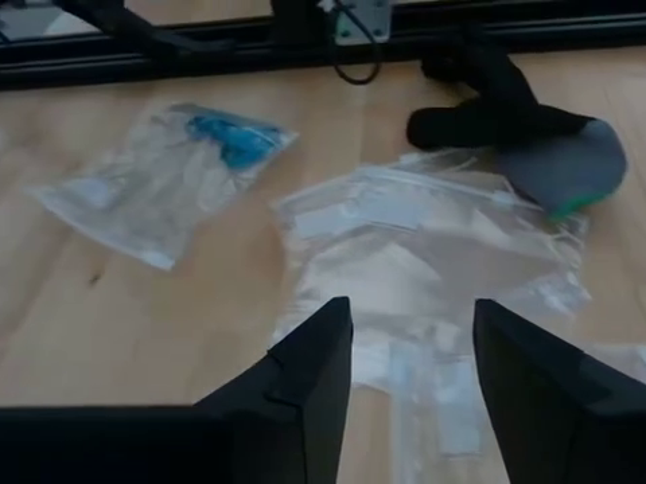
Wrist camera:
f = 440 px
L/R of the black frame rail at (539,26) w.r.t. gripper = Right
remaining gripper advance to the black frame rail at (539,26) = 13.5 in
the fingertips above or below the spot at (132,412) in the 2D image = Above
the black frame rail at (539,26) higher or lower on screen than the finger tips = Higher
